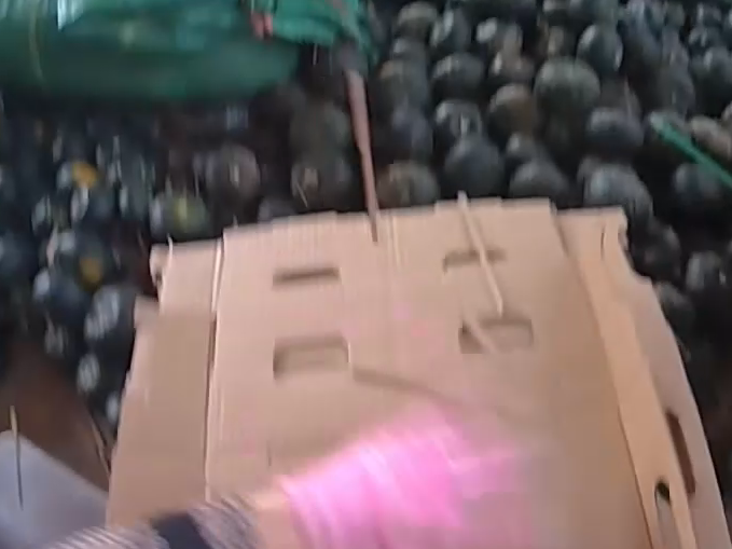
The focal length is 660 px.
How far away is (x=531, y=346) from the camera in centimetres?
48.3

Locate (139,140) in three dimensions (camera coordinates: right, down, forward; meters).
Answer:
(-0.396, -0.234, 1.099)

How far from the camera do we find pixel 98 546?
0.265 meters

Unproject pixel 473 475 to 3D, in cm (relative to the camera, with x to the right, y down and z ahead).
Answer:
(6.1, 11.3, 35.8)

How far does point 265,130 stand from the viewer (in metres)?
1.047

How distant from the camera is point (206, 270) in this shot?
56.7 cm

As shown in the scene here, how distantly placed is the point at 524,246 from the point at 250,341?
0.775 feet

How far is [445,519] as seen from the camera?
1.116 ft

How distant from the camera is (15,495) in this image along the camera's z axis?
752 millimetres

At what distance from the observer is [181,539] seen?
290 mm

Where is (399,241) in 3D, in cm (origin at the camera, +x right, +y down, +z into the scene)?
(2.8, -2.8, 55.5)

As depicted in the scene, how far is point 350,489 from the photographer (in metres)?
0.343

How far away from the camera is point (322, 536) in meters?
0.322
